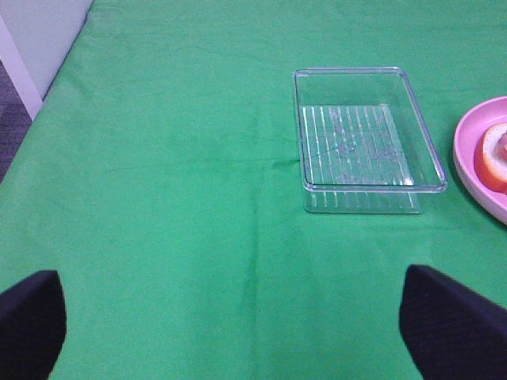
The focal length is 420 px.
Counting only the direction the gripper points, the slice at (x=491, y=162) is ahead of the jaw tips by 12.7 inches.
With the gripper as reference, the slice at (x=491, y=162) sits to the right.
